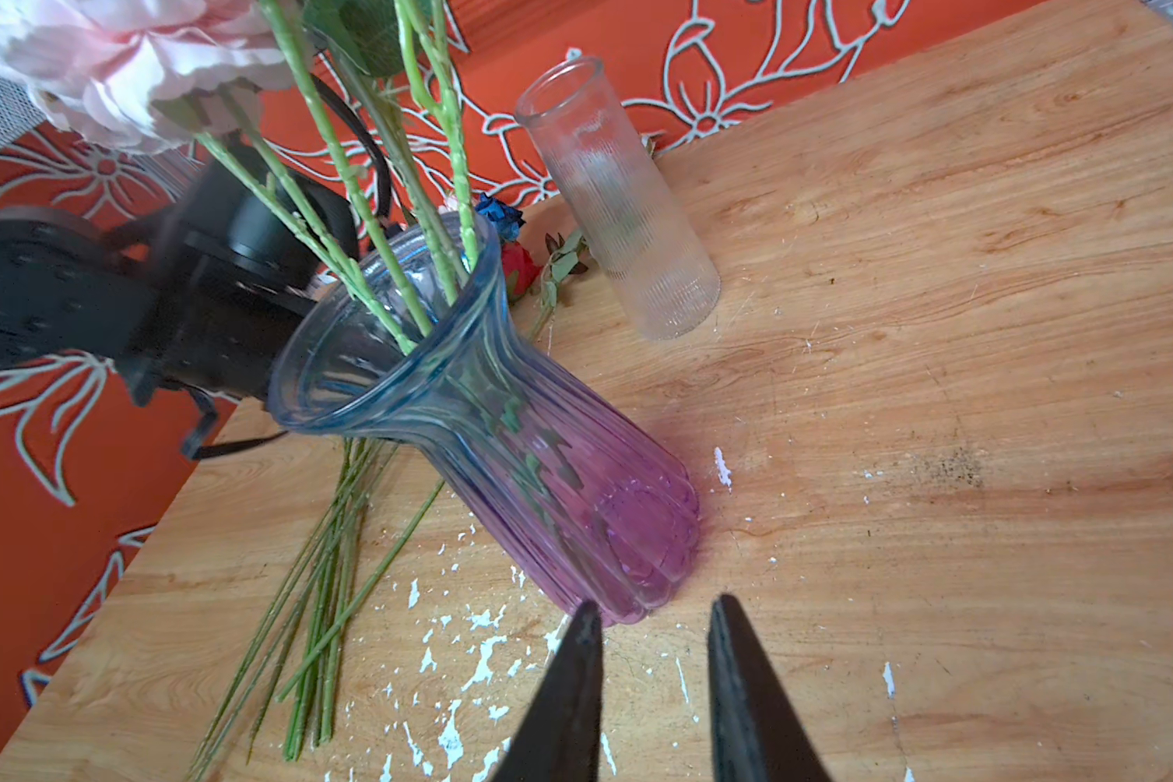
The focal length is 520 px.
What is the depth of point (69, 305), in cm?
23.3
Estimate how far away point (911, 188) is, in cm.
42.9
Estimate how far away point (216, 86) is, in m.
0.160
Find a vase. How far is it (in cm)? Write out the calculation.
Position in the image: (579, 493)
Opposite edges: (333, 290), (697, 528)
Apparent size = sqrt((697 - 333)**2 + (528 - 290)**2) = 435 px
True size ~ 22.4 cm
Depth = focal length * true size / apparent size = 520 * 22.4 / 435 = 26.8 cm
